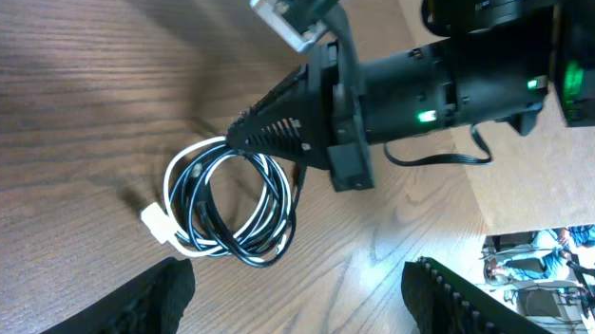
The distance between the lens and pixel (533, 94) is 6.8 inches.
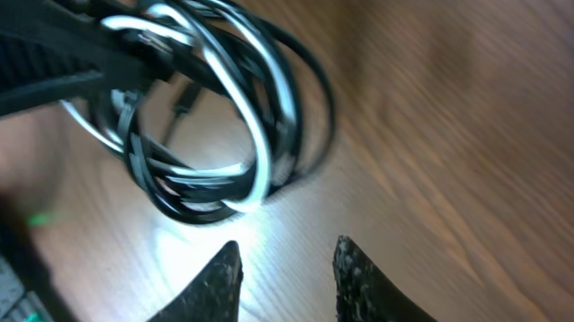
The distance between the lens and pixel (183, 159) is 13.1 inches.
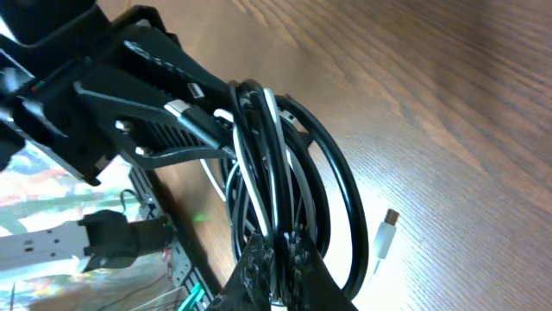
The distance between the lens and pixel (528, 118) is 9.3 inches.
